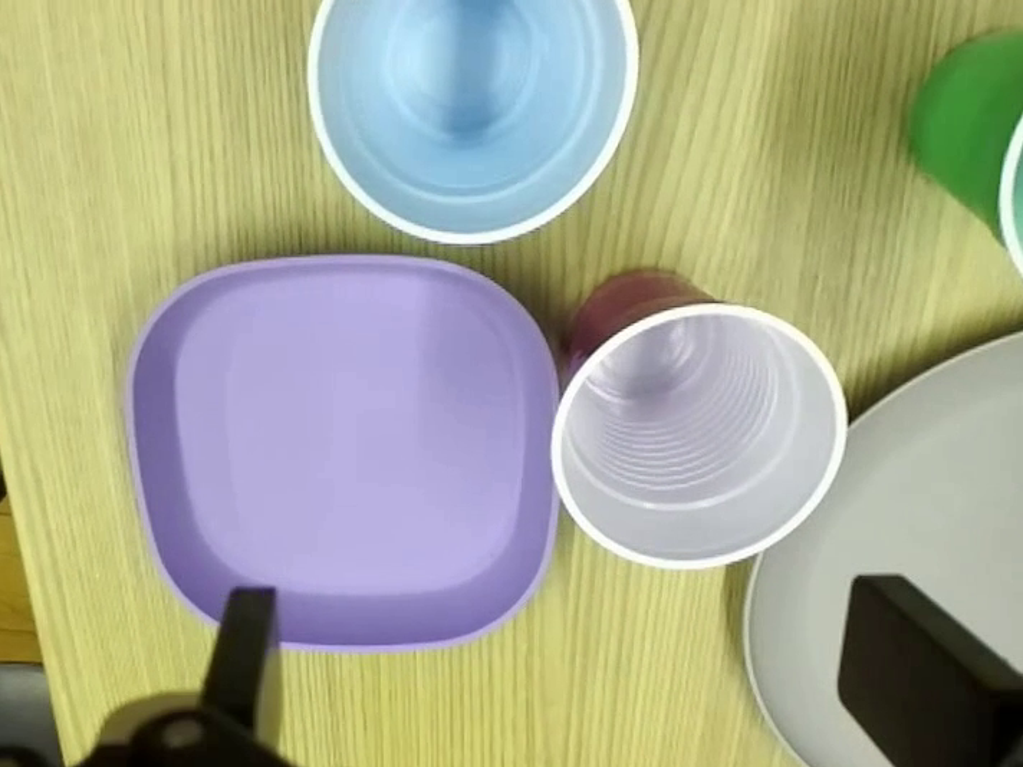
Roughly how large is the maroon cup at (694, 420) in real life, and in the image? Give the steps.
Real size ≈ 10.6 cm
Endpoints: (636, 560), (742, 306)
Size in the image = sqrt((742 - 636)^2 + (560 - 306)^2) = 275 px
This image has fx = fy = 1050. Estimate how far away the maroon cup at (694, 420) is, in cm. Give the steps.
Distance from the camera = focal length * real size / size in the image = 1050 * 10.6 / 275 = 40.5 cm
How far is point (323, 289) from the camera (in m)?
0.448
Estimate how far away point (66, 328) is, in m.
0.472
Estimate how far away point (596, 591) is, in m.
0.500
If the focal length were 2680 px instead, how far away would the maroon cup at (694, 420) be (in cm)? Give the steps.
Distance from the camera = focal length * real size / size in the image = 2680 * 10.6 / 275 = 103.3 cm
